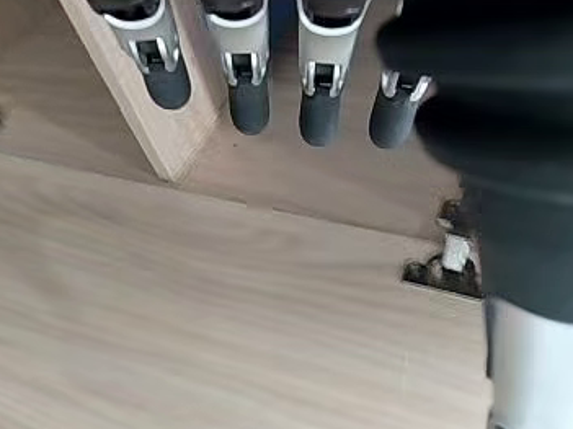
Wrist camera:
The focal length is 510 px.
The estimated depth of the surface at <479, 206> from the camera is 7 centimetres.
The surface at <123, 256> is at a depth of 44 centimetres.
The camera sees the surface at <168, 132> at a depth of 45 centimetres.
